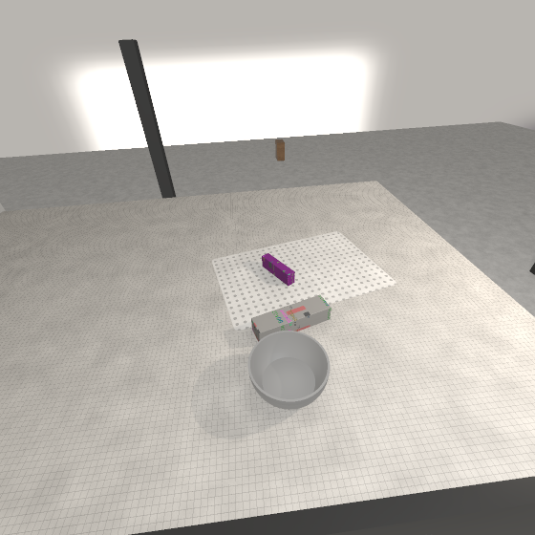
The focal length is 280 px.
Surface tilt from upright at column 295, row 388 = 90°
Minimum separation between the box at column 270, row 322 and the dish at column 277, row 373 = 27 mm
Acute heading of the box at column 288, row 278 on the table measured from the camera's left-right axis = 53°
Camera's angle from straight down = 53°
